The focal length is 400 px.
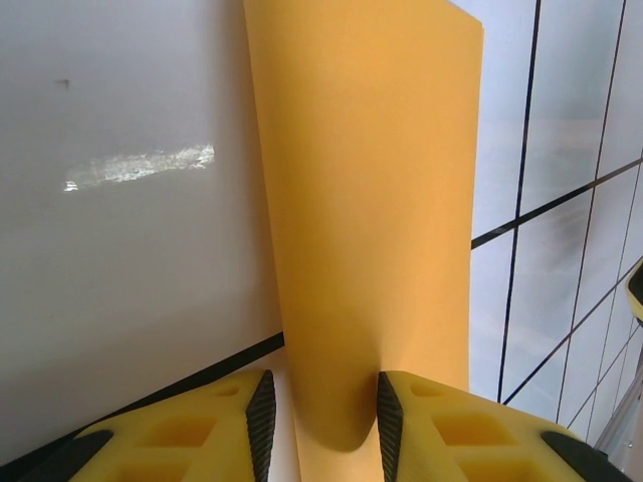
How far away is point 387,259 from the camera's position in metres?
0.102

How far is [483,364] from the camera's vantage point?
177 millimetres

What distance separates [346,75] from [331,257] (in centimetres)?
3.8

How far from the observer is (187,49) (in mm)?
67

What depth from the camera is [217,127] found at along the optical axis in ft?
0.241

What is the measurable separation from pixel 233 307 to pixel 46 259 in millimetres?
35

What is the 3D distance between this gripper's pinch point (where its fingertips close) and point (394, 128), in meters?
0.065

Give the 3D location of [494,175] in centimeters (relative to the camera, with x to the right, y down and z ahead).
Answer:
(6.5, -2.5, 14.6)

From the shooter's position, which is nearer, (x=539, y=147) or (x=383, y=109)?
(x=383, y=109)

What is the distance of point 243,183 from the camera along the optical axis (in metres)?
0.079

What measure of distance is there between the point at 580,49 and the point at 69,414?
0.730 feet

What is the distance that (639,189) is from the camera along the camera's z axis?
0.304m

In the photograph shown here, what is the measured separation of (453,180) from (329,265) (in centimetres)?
5.9

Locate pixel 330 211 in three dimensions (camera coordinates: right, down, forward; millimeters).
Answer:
(2, -7, 85)

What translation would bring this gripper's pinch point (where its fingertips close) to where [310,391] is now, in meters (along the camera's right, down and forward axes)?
(-0.003, 0.001, 0.000)

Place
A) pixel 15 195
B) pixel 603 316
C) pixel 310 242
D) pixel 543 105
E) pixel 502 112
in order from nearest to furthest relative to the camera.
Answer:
pixel 15 195 → pixel 310 242 → pixel 502 112 → pixel 543 105 → pixel 603 316

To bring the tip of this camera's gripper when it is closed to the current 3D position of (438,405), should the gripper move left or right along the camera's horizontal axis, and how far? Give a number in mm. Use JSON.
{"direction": "right", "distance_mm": 20}

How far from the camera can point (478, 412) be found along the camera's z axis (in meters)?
0.070

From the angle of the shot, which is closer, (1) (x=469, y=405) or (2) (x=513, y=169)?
(1) (x=469, y=405)

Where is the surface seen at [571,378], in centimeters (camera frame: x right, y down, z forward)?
(18.3, 9.8, 28.7)

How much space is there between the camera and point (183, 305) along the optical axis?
3.01 inches

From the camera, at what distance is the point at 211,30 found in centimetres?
6.9

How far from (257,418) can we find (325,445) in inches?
1.23

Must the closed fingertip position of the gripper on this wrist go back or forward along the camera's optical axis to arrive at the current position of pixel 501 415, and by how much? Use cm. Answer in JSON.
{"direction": "back", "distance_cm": 2.6}

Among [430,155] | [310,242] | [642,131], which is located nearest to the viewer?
[310,242]

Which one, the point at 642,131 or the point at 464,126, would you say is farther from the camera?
the point at 642,131

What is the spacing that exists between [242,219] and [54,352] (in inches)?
1.55
